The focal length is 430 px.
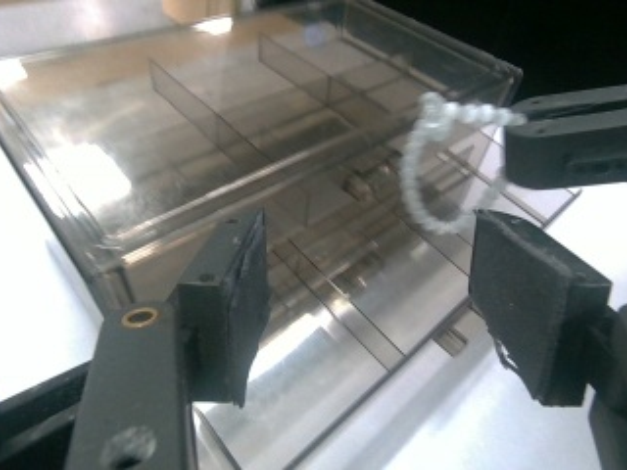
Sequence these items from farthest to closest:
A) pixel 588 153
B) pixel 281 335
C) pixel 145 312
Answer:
pixel 281 335 > pixel 588 153 > pixel 145 312

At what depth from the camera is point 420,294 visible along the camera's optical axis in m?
0.257

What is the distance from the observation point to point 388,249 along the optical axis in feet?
0.907

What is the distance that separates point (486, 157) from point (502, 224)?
213mm

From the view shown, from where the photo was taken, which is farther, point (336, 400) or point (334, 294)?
point (334, 294)

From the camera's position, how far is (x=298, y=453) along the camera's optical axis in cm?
19.1

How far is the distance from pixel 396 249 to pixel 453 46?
0.128 meters

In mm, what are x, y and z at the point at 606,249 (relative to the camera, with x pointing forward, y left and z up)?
(303, -215, -11)

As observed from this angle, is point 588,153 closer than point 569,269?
No

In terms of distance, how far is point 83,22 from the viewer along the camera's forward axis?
1.755 m

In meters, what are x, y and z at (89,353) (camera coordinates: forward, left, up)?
(0.212, 0.111, -0.059)

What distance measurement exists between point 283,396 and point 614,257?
0.844 ft

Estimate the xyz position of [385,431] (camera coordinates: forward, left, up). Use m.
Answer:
(0.201, -0.034, -0.094)

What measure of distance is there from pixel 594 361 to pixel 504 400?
0.554ft

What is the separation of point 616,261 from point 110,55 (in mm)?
346

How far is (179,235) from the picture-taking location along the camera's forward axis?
0.430 feet

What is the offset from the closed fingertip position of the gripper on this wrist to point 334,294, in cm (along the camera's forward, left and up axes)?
(13.7, 0.1, -3.3)

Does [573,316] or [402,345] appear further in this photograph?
[402,345]

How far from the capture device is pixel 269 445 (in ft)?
0.629

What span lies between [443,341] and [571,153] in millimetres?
89

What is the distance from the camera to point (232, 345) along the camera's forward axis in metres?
0.074

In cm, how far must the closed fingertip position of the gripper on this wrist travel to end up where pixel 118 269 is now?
6.9

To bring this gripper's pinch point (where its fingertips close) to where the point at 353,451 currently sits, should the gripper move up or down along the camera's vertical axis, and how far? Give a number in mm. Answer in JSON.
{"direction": "down", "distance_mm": 97}

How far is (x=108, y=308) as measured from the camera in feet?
0.413

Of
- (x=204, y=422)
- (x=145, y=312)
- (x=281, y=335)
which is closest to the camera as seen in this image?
(x=145, y=312)

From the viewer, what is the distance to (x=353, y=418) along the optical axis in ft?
0.668

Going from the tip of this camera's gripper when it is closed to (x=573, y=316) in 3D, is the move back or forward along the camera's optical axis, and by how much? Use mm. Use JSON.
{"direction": "back", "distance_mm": 40}
